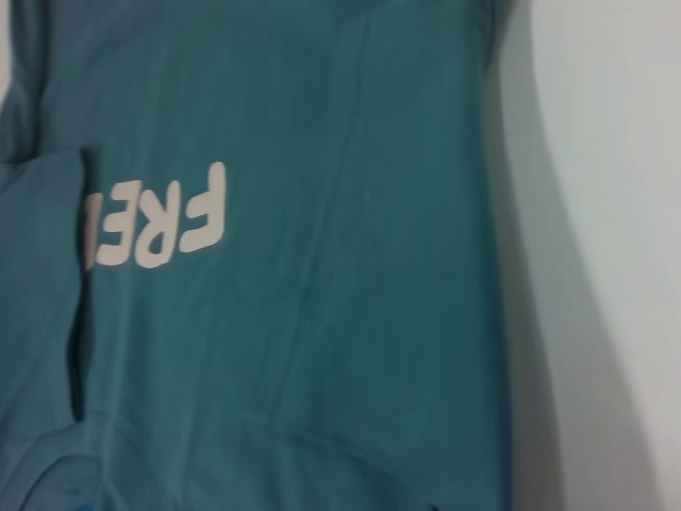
[request] Please tell me the depth of the point at (x=618, y=40) as seen from the camera.
[reply] 23.5 cm
[request] Can you tell me which is farther away, the point at (x=37, y=79) or the point at (x=580, y=50)?
[reply] the point at (x=37, y=79)
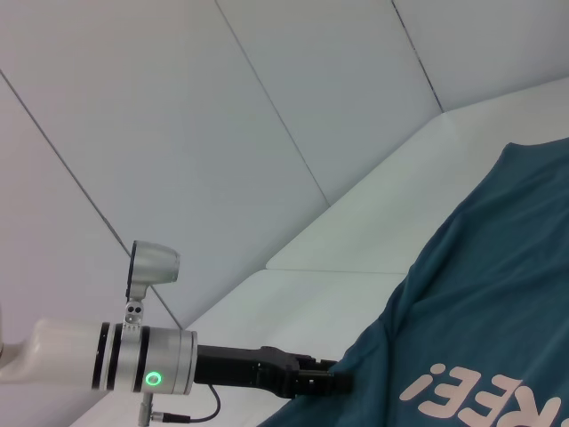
[request] Please tell me the depth of the point at (x=45, y=224) as seen from the camera.
[reply] 83.3 cm
[request] Can you tell me which is farther away, the point at (x=215, y=84) or the point at (x=2, y=406)?
[reply] the point at (x=215, y=84)
